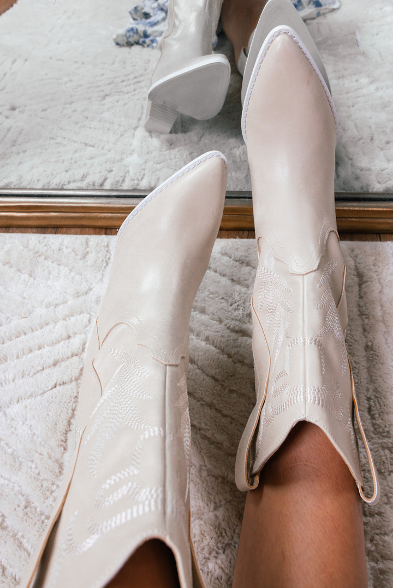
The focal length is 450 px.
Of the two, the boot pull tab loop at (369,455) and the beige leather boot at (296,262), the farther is the beige leather boot.
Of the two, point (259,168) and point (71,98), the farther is point (71,98).
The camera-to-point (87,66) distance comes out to 18.4 inches.
